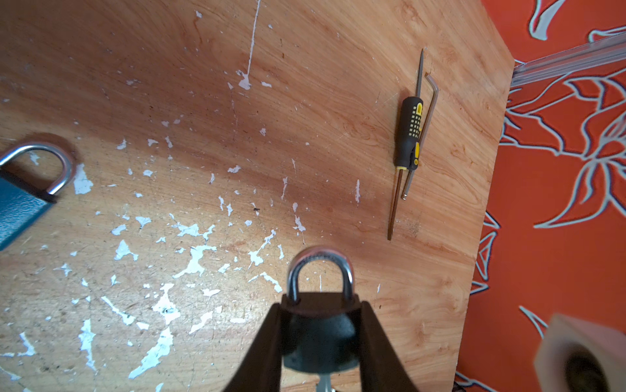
The dark padlock @ (320, 316) narrower than 70 mm? Yes or no?
Yes.
In camera-relative terms, what left/right, up/down and forward/back movement carries the screwdriver @ (407, 136) to the position of the dark padlock @ (320, 316)? Measure in millimeters.
Left: 123 mm / down: 110 mm / back: 225 mm.
